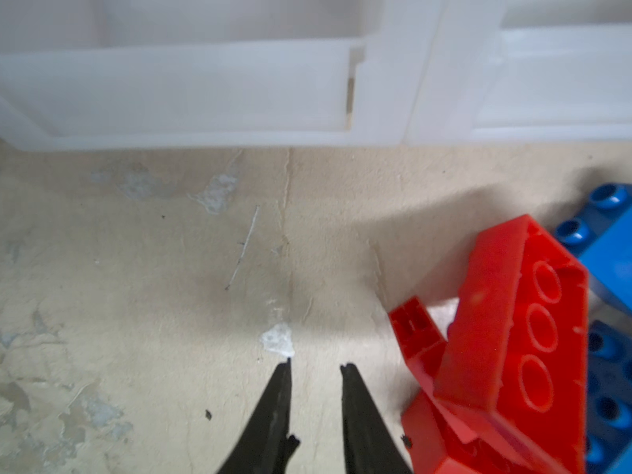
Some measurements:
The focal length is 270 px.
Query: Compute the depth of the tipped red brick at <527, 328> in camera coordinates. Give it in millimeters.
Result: 77 mm
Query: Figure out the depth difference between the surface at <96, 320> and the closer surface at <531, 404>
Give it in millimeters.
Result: 64 mm
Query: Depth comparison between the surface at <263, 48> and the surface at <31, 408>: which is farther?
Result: the surface at <31, 408>
